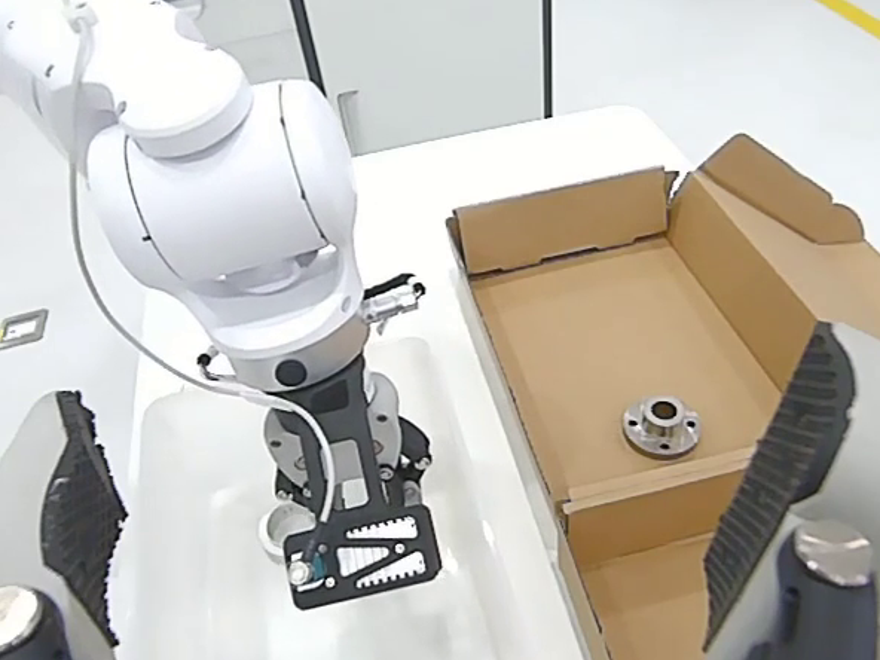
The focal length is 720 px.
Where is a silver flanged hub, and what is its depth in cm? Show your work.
Location: (662, 428)
Edges: (623, 426), (699, 426)
Apparent size = 699 - 623 = 76 px
Real size ≈ 5.6 cm
Depth = focal length * real size / apparent size = 720 * 5.6 / 76 = 53.1 cm
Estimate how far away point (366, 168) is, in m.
0.837
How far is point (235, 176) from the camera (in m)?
0.286
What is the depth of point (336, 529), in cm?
32.0
